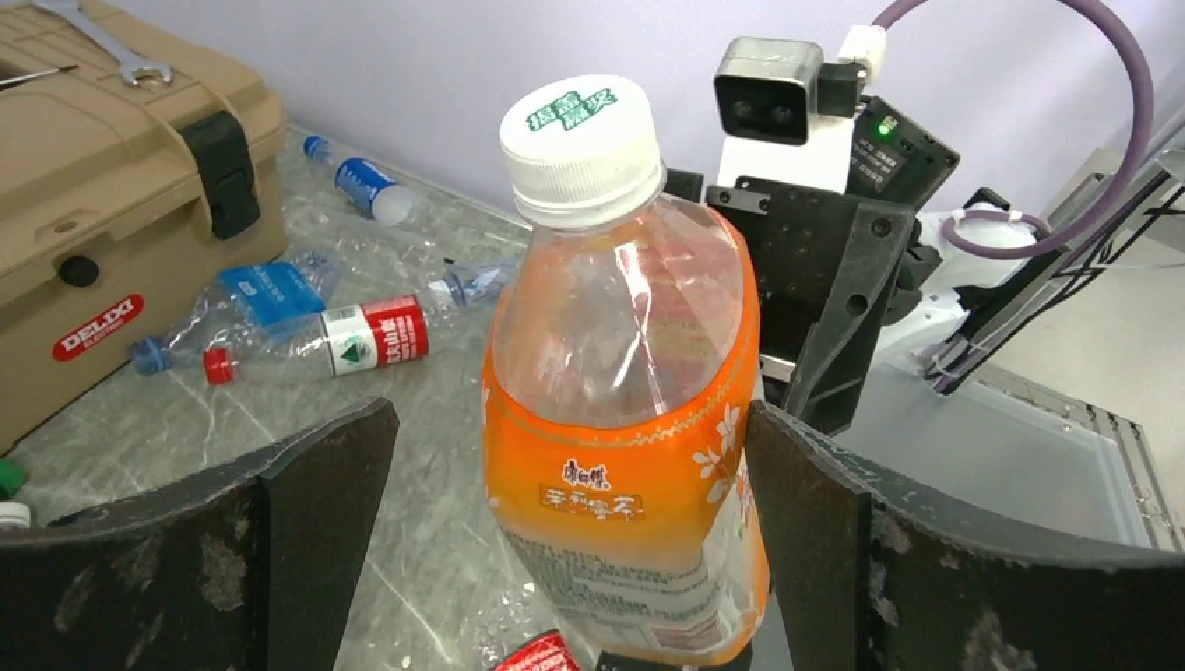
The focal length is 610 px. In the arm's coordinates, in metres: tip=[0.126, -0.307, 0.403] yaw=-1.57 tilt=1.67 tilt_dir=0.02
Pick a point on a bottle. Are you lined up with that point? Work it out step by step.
Bottle: at (619, 373)
Going straight down, the gripper lands at: (566, 410)
Offset right in the picture ≈ 0.006 m
Offset up in the picture ≈ -0.009 m, ignoring height (the point only appears above the landing spot because of the viewpoint)
Picture right, in the arm's axes = (cos(yaw), sin(yaw)) = (cos(-1.57), sin(-1.57)) = (0.001, -1.000)
Picture up, in the arm's axes = (-sin(yaw), cos(yaw)) = (1.000, 0.001)
Move = offset right × picture right + offset up × picture up = 0.006 × (0.001, -1.000) + (-0.009) × (1.000, 0.001) = (-0.009, -0.006) m
Goal = tip + move = (0.126, -0.307) + (-0.009, -0.006) = (0.117, -0.313) m
Distance to move = √((-0.009)² + (-0.006)²) = 0.011 m
Lined up (within 0.02 m)? 0.011 < 0.02, so yes
